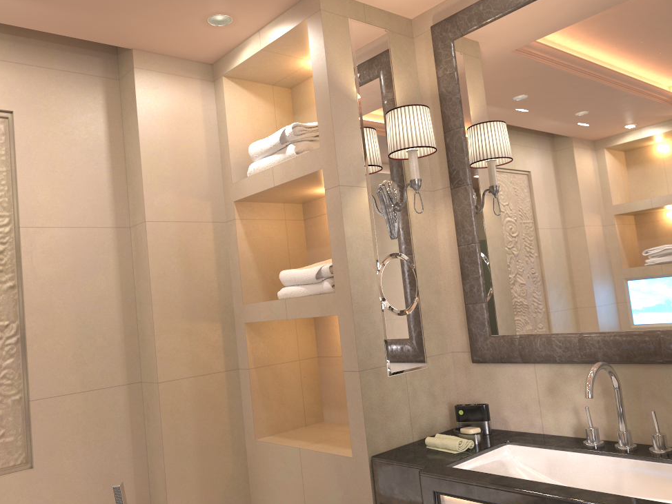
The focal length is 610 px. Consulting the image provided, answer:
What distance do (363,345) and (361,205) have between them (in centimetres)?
49

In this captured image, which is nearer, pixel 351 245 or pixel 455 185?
pixel 351 245

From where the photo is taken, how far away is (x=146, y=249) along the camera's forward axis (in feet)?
8.01

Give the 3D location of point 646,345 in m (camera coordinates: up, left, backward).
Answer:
(-0.28, -0.91, -1.80)

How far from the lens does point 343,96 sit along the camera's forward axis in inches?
86.2

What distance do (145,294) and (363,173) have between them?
1.01 metres

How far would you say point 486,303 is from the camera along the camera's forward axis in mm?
2242

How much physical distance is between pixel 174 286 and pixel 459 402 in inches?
48.1

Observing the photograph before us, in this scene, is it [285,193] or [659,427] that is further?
[285,193]

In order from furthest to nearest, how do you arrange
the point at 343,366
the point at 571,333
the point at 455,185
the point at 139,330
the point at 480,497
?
the point at 139,330 > the point at 455,185 > the point at 343,366 > the point at 571,333 > the point at 480,497

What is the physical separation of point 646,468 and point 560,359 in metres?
0.41

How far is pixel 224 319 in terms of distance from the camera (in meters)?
2.62

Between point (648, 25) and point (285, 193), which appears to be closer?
point (648, 25)

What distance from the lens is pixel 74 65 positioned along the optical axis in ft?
8.17

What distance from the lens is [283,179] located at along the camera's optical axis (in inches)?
93.0

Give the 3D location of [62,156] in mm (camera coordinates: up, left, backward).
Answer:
(379, 1080, -2412)

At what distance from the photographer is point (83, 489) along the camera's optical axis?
2305 mm

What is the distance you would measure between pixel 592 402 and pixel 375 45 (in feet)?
4.87

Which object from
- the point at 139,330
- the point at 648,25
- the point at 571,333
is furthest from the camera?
the point at 139,330

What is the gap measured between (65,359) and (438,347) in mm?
1419

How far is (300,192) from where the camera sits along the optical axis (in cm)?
259

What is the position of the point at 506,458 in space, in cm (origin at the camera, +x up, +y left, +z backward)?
(-68, -56, -203)

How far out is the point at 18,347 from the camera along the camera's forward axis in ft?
7.37
